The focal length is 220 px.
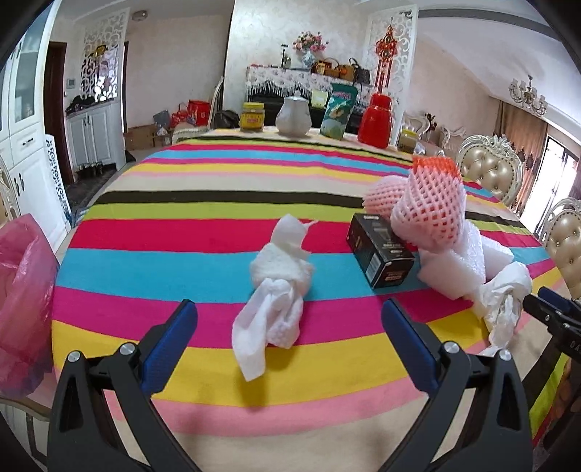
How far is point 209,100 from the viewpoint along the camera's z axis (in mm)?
2263

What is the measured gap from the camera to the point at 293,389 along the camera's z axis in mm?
122

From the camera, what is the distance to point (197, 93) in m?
2.800

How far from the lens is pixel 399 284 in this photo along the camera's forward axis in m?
0.210

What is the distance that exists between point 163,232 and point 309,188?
9.45 inches

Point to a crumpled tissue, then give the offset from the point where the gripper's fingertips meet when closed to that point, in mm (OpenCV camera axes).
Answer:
(276,287), offset (-9, -3, 15)

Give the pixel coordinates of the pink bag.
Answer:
(22, 301)

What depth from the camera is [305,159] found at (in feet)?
1.662

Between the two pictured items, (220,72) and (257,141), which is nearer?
(257,141)

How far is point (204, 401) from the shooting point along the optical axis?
0.105m

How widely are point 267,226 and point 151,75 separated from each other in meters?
4.046

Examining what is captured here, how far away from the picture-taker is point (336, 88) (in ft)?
2.409

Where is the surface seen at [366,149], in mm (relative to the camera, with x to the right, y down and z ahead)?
(274, -321, 727)

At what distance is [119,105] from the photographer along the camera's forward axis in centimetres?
190.5

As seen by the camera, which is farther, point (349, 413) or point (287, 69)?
point (287, 69)

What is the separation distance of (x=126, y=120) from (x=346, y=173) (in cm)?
416.1

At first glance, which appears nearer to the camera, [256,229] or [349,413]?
[349,413]

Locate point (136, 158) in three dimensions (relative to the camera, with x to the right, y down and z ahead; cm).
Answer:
(-225.4, -117.2, 256.7)

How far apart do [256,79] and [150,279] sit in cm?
239.6
